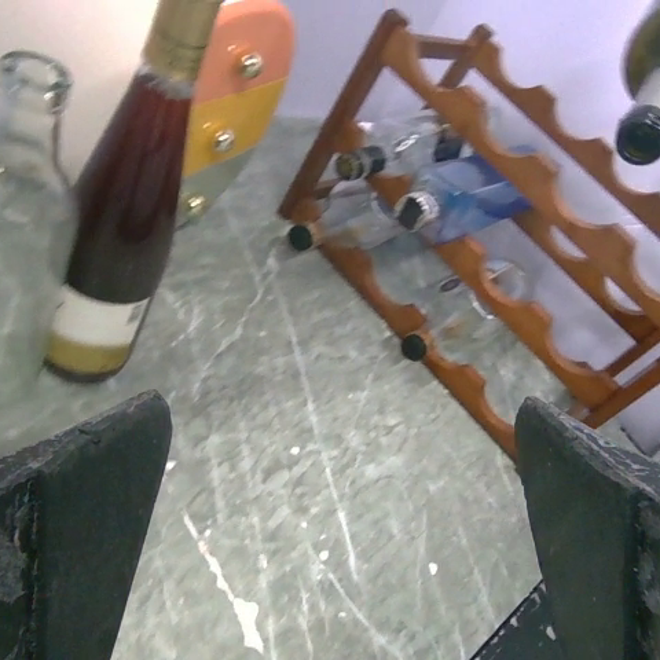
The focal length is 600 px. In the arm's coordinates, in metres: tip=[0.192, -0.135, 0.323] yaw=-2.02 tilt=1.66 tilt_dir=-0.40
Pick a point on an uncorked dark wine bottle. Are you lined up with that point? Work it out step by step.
Uncorked dark wine bottle: pixel (128, 182)
Spot straight below the gripper: below the image
Gap right in the image: about -0.085 m
Gap up in the image: about 0.211 m
Image right, in the arm's axes = (cos(yaw), sin(yaw)) = (cos(-2.02), sin(-2.02)) = (-0.434, -0.901)
Image up, in the arm's axes = (-sin(yaw), cos(yaw)) = (0.901, -0.434)
Move = gap right * image right + gap up * image up = -0.085 * (-0.434, -0.901) + 0.211 * (0.901, -0.434) = (0.227, -0.015) m
Target = tip + move = (0.192, -0.135) + (0.227, -0.015) = (0.419, -0.150) m
Length of the move = sqrt(0.227^2 + (-0.015)^2) = 0.227 m
Lined up (within 0.02 m)? 0.227 >= 0.02, so no
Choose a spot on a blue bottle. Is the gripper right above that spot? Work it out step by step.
Blue bottle: pixel (461, 198)
Spot straight below the gripper: below the image
Gap right in the image: about 0.173 m
Gap up in the image: about 0.391 m
Image right, in the arm's axes = (cos(yaw), sin(yaw)) = (cos(-2.02), sin(-2.02)) = (-0.434, -0.901)
Image up, in the arm's axes = (-sin(yaw), cos(yaw)) = (0.901, -0.434)
Move = gap right * image right + gap up * image up = 0.173 * (-0.434, -0.901) + 0.391 * (0.901, -0.434) = (0.277, -0.326) m
Target = tip + move = (0.192, -0.135) + (0.277, -0.326) = (0.469, -0.461) m
Length of the move = sqrt(0.277^2 + (-0.326)^2) = 0.428 m
Lined up (within 0.02 m)? 0.428 >= 0.02, so no
